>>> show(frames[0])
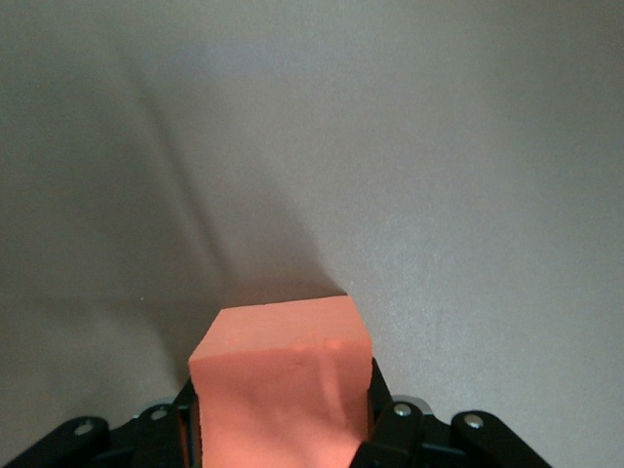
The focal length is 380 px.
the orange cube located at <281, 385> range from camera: 5.0 inches.
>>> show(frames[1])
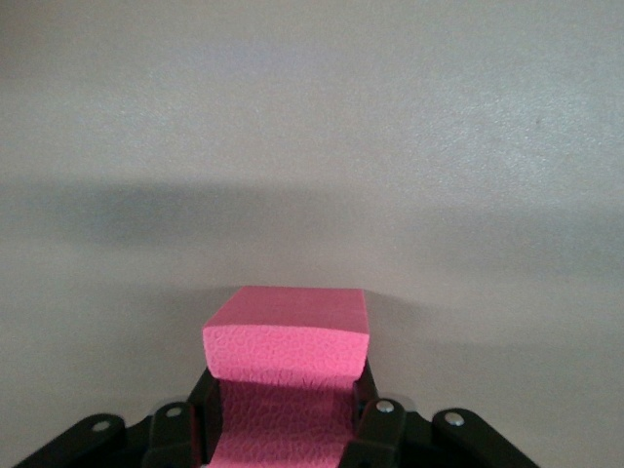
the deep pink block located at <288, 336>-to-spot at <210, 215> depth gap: 2.3 inches.
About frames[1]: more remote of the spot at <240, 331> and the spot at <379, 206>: The spot at <379, 206>.
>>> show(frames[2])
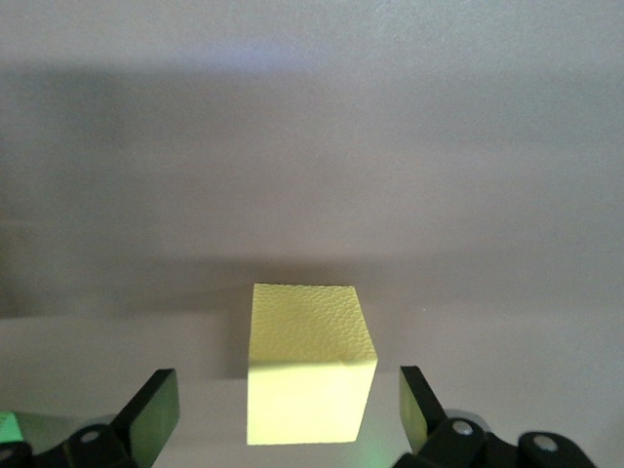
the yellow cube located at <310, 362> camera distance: 6.7 inches.
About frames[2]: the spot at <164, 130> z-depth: 6.8 inches.
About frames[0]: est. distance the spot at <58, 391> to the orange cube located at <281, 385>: 4.8 inches.
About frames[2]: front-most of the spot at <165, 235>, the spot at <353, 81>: The spot at <353, 81>.
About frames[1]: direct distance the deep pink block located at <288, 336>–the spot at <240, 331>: 0.6 inches.
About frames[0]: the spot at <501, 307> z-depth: 7.7 inches.
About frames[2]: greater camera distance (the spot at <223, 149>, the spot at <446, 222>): The spot at <446, 222>.
